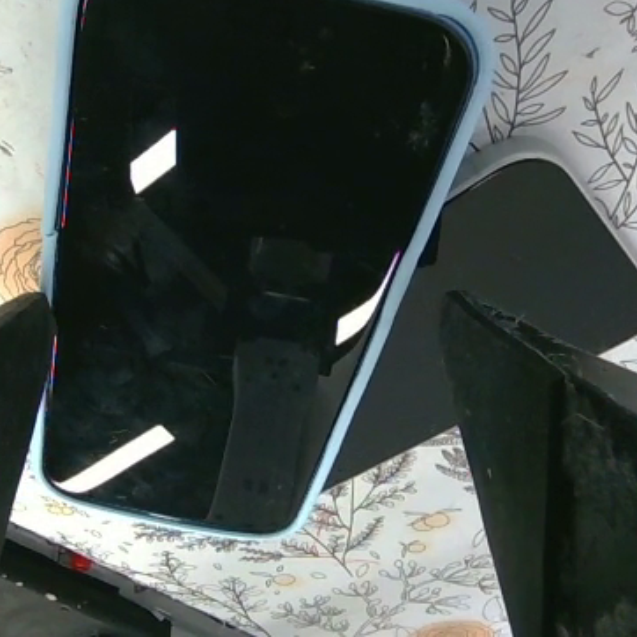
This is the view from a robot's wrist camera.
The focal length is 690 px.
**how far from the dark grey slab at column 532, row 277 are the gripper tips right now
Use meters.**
0.069 m.

